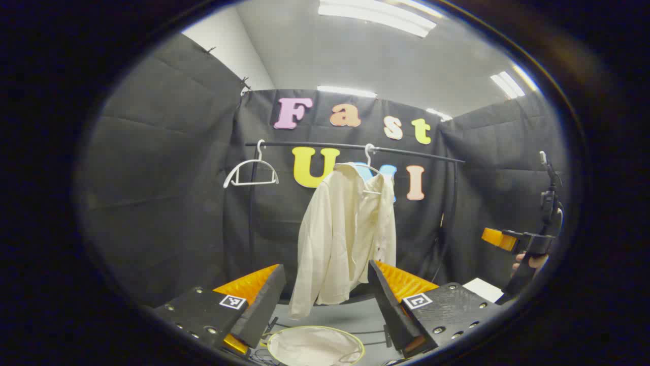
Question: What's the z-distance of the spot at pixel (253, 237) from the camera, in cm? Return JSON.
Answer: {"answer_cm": 111.1}

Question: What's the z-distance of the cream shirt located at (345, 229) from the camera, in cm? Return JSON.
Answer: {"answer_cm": 53.7}

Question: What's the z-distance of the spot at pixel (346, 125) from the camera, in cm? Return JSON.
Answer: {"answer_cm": 118.6}

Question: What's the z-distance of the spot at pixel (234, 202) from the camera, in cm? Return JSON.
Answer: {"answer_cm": 110.0}

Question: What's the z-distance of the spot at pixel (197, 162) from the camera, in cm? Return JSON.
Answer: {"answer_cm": 81.1}

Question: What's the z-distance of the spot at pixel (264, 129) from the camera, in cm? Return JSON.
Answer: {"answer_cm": 115.3}

